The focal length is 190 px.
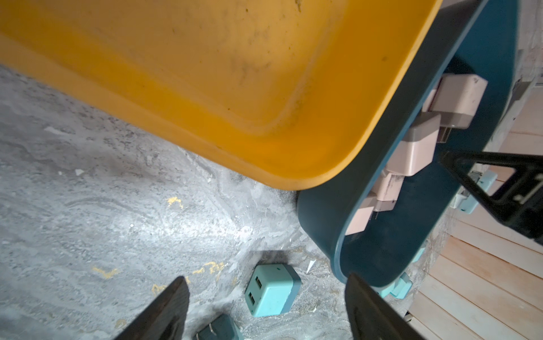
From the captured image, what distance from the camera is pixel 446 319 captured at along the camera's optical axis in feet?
1.86

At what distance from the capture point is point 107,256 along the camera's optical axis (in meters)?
0.12

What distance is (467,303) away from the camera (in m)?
0.54

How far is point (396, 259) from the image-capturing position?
21.6cm

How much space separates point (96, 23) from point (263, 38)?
8.7 centimetres

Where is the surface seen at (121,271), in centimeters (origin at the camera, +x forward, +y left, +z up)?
(13.2, 10.1, -6.3)

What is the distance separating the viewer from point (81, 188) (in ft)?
0.35

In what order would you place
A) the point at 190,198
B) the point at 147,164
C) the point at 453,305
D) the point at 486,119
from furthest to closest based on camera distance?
1. the point at 453,305
2. the point at 486,119
3. the point at 190,198
4. the point at 147,164

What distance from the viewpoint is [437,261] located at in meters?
0.60

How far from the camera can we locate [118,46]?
9.4cm

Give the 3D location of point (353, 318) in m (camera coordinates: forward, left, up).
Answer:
(0.086, -0.039, -0.061)

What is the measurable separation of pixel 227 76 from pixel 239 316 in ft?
0.72

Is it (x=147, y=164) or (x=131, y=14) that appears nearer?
(x=131, y=14)

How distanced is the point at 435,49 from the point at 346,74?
4.9 centimetres

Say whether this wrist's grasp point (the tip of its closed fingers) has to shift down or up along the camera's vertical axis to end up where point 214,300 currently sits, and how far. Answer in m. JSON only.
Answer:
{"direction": "down", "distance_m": 0.063}

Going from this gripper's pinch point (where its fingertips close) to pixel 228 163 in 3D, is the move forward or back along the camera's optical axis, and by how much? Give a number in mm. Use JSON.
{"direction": "back", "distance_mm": 21}

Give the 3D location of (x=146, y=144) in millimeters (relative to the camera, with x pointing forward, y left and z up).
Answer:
(115, 73, 17)

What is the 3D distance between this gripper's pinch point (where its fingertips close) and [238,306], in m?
0.14

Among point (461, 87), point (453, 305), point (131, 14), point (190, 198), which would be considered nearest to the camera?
point (131, 14)

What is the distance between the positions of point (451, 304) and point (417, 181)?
0.62m

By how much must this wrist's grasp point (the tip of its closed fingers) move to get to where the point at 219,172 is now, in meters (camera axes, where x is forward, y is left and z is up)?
(0.048, 0.036, 0.051)

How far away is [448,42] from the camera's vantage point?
0.11 metres

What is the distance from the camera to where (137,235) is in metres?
0.13

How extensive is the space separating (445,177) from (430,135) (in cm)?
6.4

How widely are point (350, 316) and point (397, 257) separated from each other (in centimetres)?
17.1

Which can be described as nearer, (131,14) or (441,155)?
(131,14)

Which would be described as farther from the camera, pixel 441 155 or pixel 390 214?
pixel 390 214
